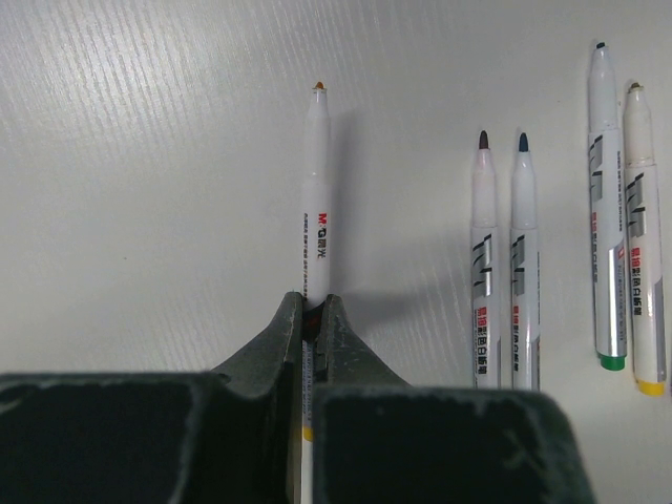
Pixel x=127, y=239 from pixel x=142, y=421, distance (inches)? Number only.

5.5

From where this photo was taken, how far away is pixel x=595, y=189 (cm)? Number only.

15.8

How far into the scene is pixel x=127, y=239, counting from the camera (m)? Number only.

0.156

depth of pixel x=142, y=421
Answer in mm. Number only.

32

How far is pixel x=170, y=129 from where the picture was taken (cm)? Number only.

14.8

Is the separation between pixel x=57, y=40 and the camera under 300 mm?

Yes.

